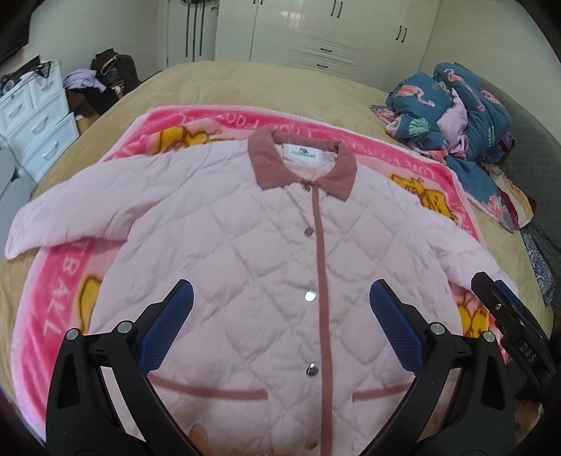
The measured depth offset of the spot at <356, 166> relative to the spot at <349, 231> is 10.0 centimeters.
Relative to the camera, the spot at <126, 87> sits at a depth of 119.0 centimeters.
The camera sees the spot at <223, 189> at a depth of 34.8 centimeters.
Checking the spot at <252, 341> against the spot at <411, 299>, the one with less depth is the spot at <252, 341>.
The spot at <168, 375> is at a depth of 16.7 centimeters.
